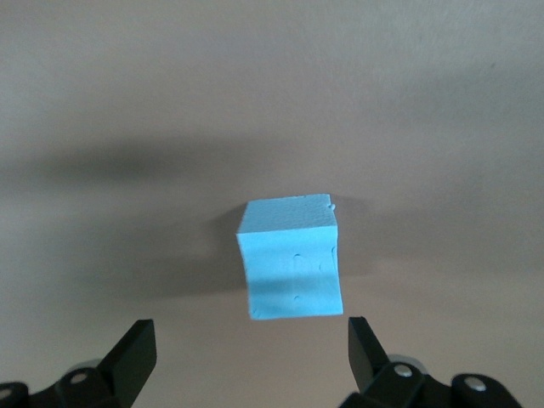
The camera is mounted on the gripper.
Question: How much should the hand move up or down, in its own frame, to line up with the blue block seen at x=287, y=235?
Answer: Up by 4.1 cm.

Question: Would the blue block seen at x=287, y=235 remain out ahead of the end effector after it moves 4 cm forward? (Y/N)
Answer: N.

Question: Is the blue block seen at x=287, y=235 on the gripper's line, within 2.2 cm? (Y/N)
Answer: N.

